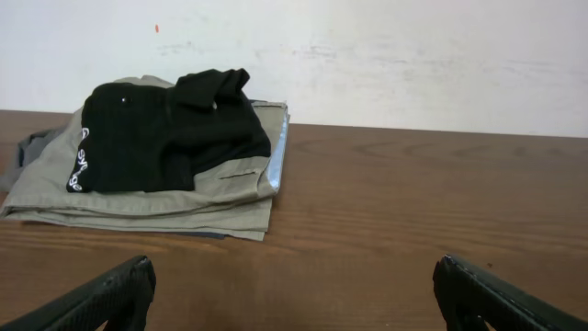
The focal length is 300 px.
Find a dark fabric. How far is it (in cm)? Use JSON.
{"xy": [162, 133], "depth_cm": 33.6}
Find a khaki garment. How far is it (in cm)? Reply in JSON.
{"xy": [225, 208], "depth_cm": 32.4}
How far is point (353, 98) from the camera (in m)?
0.586
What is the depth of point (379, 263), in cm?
31.7
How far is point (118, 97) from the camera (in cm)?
36.5
